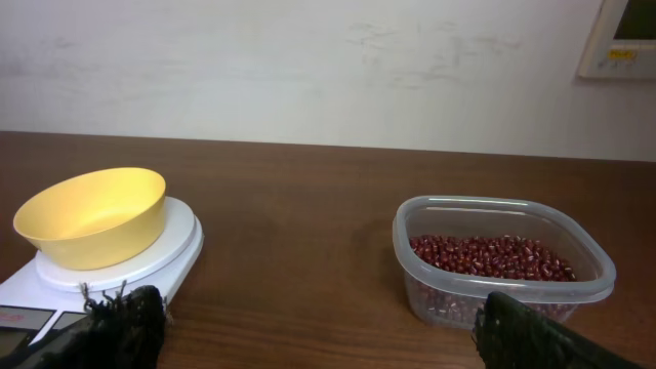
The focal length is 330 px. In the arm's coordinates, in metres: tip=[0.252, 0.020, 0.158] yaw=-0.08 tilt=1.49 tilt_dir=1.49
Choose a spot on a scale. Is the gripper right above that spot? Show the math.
Scale: at (42, 300)
Spot straight below the gripper: below the picture
Offset right in the picture ≈ -0.241 m
Offset up in the picture ≈ 0.127 m
Picture right, in the arm's axes = (cos(yaw), sin(yaw)) = (cos(-0.08), sin(-0.08)) = (0.997, -0.080)
Picture up, in the arm's axes = (-sin(yaw), cos(yaw)) = (0.080, 0.997)
Move = offset right · picture right + offset up · picture up = -0.241 · (0.997, -0.080) + 0.127 · (0.080, 0.997) = (-0.230, 0.146) m
Target = tip + move = (0.252, 0.020) + (-0.230, 0.146) = (0.022, 0.166) m
Distance to move = √((-0.230)² + 0.146²) = 0.272 m
Lined up (within 0.02 m)? 0.272 ≥ 0.02, so no
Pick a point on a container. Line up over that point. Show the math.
Container: at (447, 293)
Spot straight below the gripper: below the picture
Offset right in the picture ≈ 0.090 m
Offset up in the picture ≈ 0.114 m
Picture right, in the arm's axes = (cos(yaw), sin(yaw)) = (cos(-0.08), sin(-0.08)) = (0.997, -0.080)
Picture up, in the arm's axes = (-sin(yaw), cos(yaw)) = (0.080, 0.997)
Move = offset right · picture right + offset up · picture up = 0.090 · (0.997, -0.080) + 0.114 · (0.080, 0.997) = (0.099, 0.106) m
Target = tip + move = (0.252, 0.020) + (0.099, 0.106) = (0.351, 0.126) m
Distance to move = √(0.099² + 0.106²) = 0.145 m
Lined up already (within 0.02 m)? 0.145 ≥ 0.02, so no
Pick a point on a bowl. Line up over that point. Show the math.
Bowl: at (89, 220)
Spot straight below the gripper: below the picture
Offset right in the picture ≈ -0.247 m
Offset up in the picture ≈ 0.212 m
Picture right, in the arm's axes = (cos(yaw), sin(yaw)) = (cos(-0.08), sin(-0.08)) = (0.997, -0.080)
Picture up, in the arm's axes = (-sin(yaw), cos(yaw)) = (0.080, 0.997)
Move = offset right · picture right + offset up · picture up = -0.247 · (0.997, -0.080) + 0.212 · (0.080, 0.997) = (-0.229, 0.231) m
Target = tip + move = (0.252, 0.020) + (-0.229, 0.231) = (0.023, 0.251) m
Distance to move = √((-0.229)² + 0.231²) = 0.325 m
Lined up already (within 0.02 m)? 0.325 ≥ 0.02, so no
